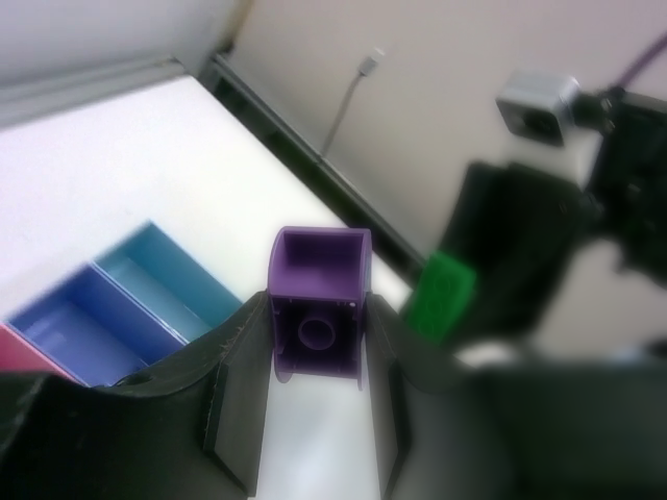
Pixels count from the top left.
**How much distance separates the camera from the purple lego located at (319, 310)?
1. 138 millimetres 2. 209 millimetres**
1

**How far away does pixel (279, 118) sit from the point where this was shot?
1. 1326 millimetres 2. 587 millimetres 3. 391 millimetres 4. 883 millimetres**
4

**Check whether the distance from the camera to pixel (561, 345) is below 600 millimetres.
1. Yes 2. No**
2

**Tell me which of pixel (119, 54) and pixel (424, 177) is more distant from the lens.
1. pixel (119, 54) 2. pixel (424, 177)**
2

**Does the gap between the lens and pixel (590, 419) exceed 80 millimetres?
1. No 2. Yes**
1

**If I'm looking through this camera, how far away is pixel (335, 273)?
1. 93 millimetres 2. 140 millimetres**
2

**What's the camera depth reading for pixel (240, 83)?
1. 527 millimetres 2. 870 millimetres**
2

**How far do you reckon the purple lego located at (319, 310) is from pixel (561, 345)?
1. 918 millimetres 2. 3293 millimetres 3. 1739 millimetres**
1

